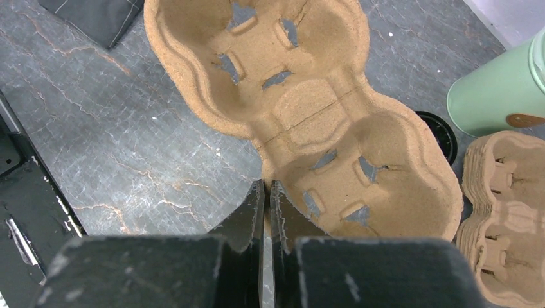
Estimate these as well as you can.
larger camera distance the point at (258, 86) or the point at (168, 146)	The point at (168, 146).
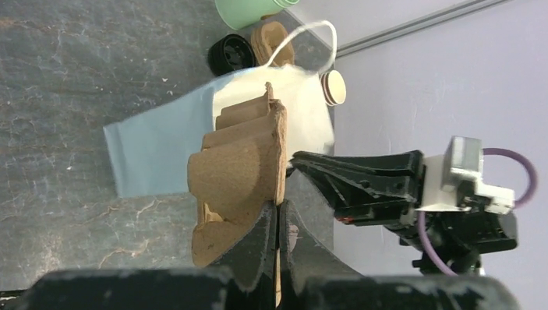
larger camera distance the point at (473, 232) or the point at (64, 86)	The point at (64, 86).
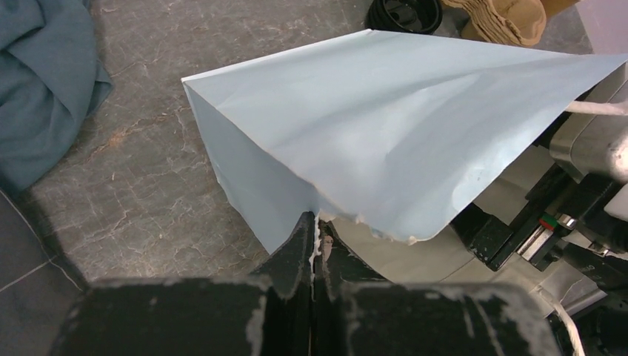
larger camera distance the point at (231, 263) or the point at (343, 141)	The point at (231, 263).
